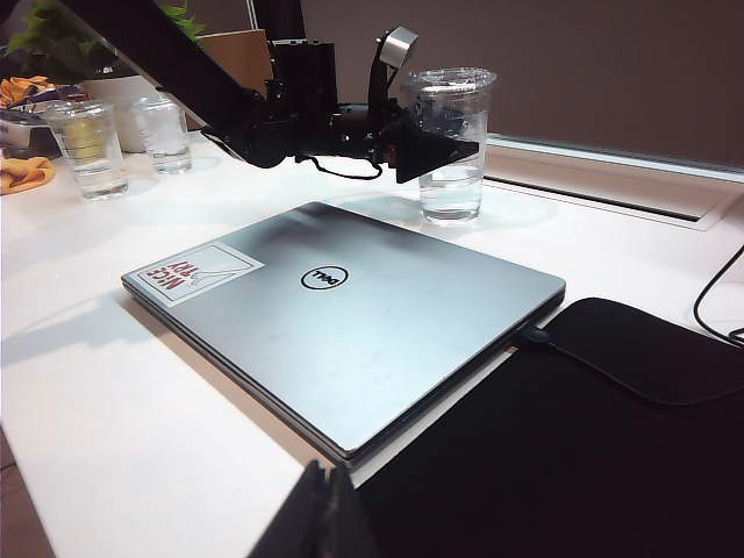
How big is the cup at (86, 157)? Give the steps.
Physical size ≈ 13.0 cm
Edges: (75, 102), (95, 199)
Size in the image = √((95 − 75)² + (199 − 102)²) = 99 px
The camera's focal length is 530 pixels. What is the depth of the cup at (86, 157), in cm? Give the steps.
Depth = focal length × physical size / size in the image = 530 × 13.0 / 99 = 69.6 cm
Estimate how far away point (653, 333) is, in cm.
36.5
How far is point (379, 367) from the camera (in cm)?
34.0
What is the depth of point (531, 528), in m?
0.245
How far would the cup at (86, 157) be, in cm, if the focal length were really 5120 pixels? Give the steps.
Depth = focal length × physical size / size in the image = 5120 × 13.0 / 99 = 672.3 cm
